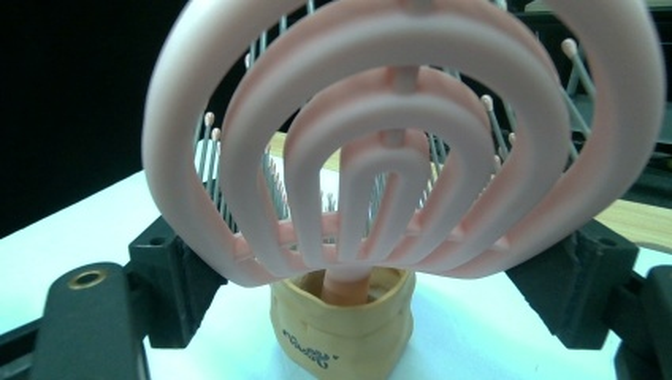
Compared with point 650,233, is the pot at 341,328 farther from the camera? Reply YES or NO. NO
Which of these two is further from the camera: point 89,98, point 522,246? point 89,98
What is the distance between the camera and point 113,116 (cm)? 94.9
